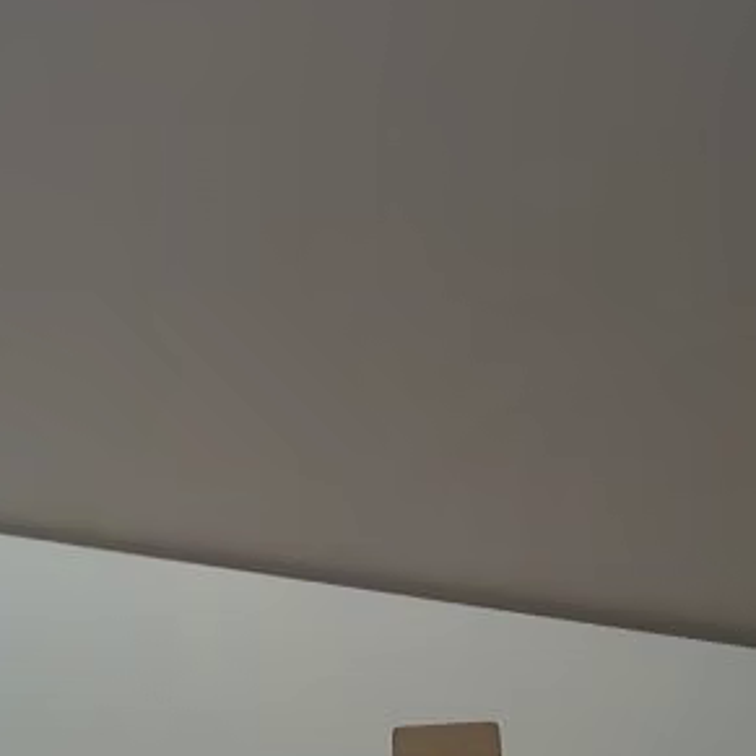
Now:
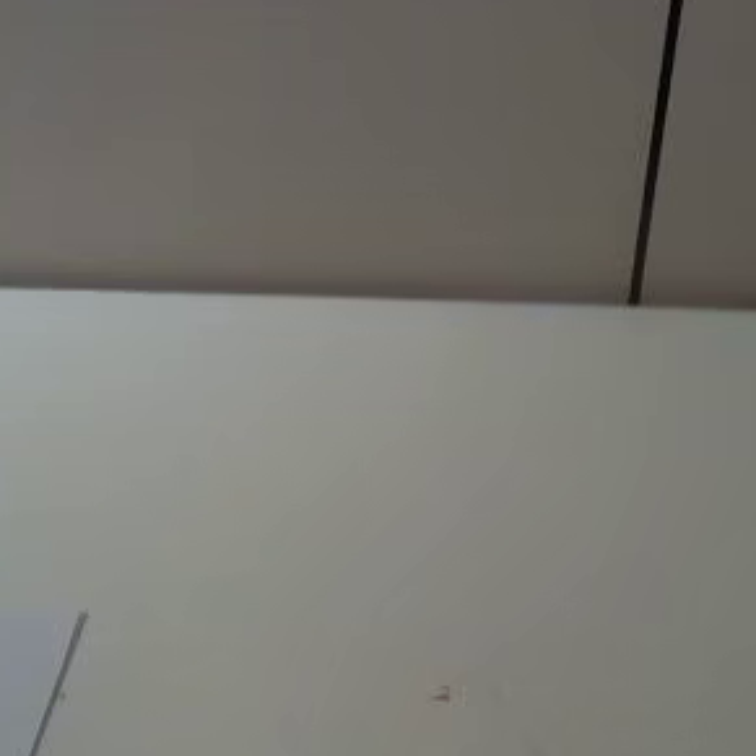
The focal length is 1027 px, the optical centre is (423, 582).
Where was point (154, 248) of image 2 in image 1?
[540, 580]
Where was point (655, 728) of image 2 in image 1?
out of view
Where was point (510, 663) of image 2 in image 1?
out of view
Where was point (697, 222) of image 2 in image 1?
out of view
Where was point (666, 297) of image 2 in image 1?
out of view
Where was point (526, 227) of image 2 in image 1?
out of view
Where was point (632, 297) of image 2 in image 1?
out of view
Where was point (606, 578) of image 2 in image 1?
out of view
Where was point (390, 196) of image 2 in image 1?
out of view
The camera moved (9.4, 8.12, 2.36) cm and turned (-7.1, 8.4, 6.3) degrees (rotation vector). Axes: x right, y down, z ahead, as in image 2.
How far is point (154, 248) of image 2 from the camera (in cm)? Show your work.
Match in image 1: (540, 580)
Lens distortion: small
Without the rotation = (540, 580) rotated by (7.1, -8.4, -6.3) degrees = (381, 448)
Parallax in x = 381 - 154 = 227 px
Pixels from centre = 381 - 423 = -42 px
Depth = (focal length · move right - pixels from centre · move ahead) / parallax = (1027 · 9.4 - (-42) · 2.36) / 227 = (9653.8 - (-99.12)) / 227 = 9752.92 / 227 = 43.0 cm
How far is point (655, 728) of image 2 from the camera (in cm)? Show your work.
Match in image 1: out of view, so can't triangulate
Depth by eye ≈ 27.6 cm
